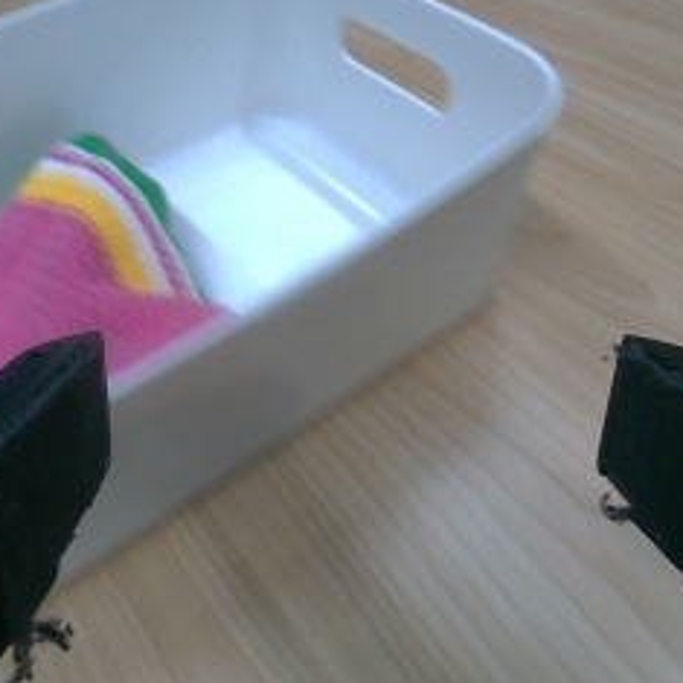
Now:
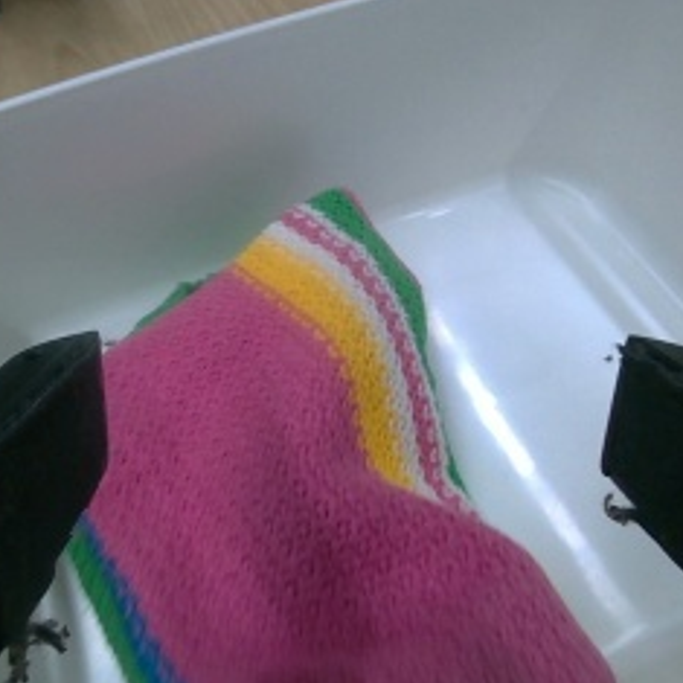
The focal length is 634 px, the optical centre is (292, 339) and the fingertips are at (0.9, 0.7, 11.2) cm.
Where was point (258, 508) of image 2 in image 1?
[48, 332]
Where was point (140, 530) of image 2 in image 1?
out of view
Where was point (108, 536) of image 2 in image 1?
out of view
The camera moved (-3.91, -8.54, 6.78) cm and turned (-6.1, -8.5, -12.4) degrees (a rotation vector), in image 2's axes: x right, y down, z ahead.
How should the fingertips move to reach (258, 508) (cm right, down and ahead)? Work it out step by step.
In image 1: (48, 332)
Lens distortion: small
With the camera's turn undone = (48, 332) rotated by (6.1, 8.5, 12.4) degrees = (162, 226)
Disparity in y = 226 - 508 = -282 px
Pixels from centre = 226 - 339 = -113 px
Depth = (focal length × move down - pixels from centre × move ahead) / disparity = (634 × (-8.54) - (-113) × 6.78) / (-282) = (-5414.36 - (-766.14)) / (-282) = -4648.22 / (-282) = 16.5 cm
Right of the camera = (x - centre x) × depth / focal length = (258 - 292) × 16.5 / 634 = -0.9 cm
Down from the camera = (y - centre y) × depth / focal length = (508 - 339) × 16.5 / 634 = 4.4 cm
From the fingertips = (right, down, depth) - fingertips = (-0.9, 4.4, 16.5) - (0.9, 0.7, 11.2) = (-1.8, 3.7, 5.3) cm
Between the fingers? no
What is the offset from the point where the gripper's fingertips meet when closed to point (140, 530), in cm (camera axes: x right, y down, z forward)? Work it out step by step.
In image 1: out of view, so can't triangulate
Estimated depth ≈ 16.9 cm
Right of the camera = (x - centre x) × depth / focal length = (140 - 292) × 16.9 / 634 = -4.1 cm
Down from the camera = (y - centre y) × depth / focal length = (530 - 339) × 16.9 / 634 = 5.1 cm
From the fingertips = (right, down, depth) - fingertips = (-4.1, 5.1, 16.9) - (0.9, 0.7, 11.2) = (-5.0, 4.4, 5.7) cm
Between the fingers? no
